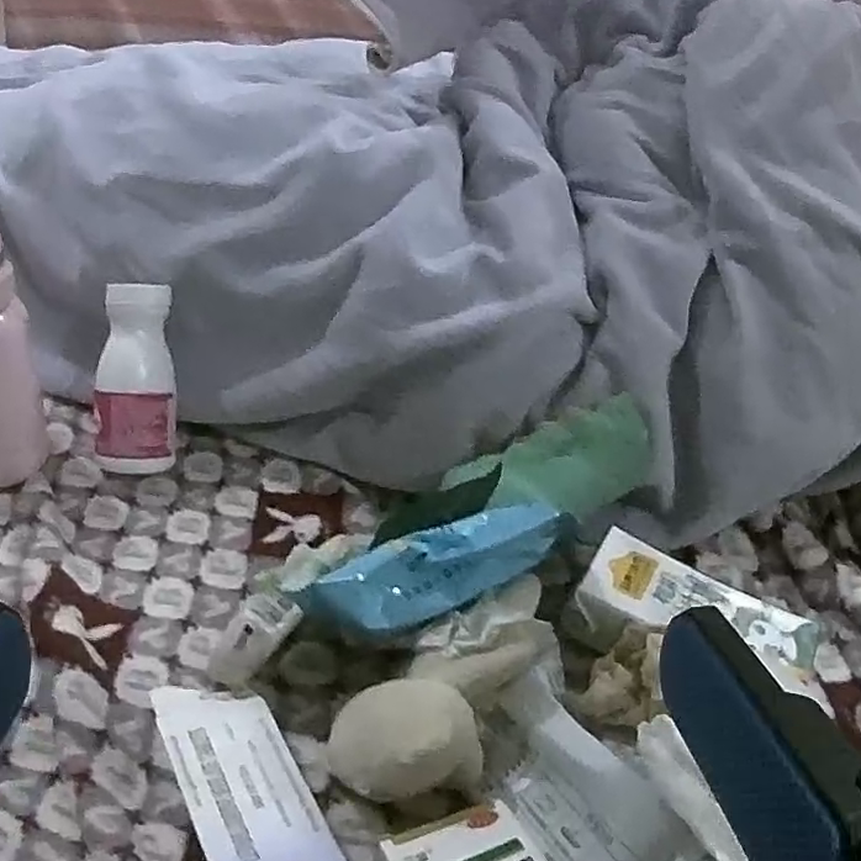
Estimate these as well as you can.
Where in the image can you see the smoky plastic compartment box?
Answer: Not in frame
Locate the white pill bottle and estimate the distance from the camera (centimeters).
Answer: column 135, row 380, 42.5 centimetres
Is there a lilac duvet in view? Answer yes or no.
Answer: Yes
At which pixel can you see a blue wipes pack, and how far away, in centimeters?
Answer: column 431, row 577, 29.7 centimetres
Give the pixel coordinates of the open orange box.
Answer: No open orange box visible
